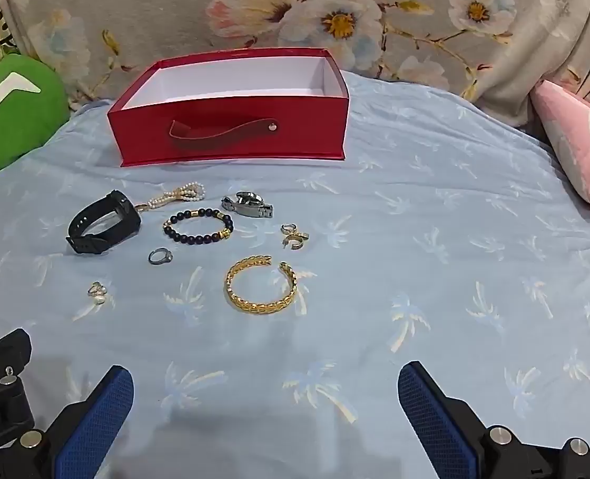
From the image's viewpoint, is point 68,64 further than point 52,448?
Yes

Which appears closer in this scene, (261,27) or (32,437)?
(32,437)

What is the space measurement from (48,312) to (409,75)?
773 millimetres

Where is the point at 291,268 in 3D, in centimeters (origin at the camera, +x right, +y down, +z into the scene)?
(-0.3, 2.5, 28.5)

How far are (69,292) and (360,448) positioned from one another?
0.916 ft

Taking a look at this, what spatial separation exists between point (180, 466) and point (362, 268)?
217mm

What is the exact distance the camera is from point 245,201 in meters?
0.34

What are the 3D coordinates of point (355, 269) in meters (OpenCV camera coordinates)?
(0.054, 0.026, 0.288)

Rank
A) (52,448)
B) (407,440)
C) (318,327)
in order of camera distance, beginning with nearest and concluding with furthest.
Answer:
(52,448) < (407,440) < (318,327)

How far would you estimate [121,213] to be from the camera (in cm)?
30.9

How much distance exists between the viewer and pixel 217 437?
0.17 meters

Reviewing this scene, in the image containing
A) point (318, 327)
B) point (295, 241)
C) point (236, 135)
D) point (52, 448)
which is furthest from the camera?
point (236, 135)

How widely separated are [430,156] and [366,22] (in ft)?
1.06

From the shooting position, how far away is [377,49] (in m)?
0.61

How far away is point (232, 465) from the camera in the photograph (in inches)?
6.28

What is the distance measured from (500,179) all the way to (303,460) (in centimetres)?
50.3

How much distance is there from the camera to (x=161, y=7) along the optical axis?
0.49 metres

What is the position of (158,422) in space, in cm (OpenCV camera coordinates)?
(-8.8, 11.8, 17.5)

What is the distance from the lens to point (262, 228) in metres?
0.32

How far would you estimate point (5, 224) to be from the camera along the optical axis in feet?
1.08

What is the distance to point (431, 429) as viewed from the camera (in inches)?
3.15

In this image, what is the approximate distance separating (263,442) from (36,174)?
1.813 ft

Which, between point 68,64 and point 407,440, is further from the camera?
point 68,64
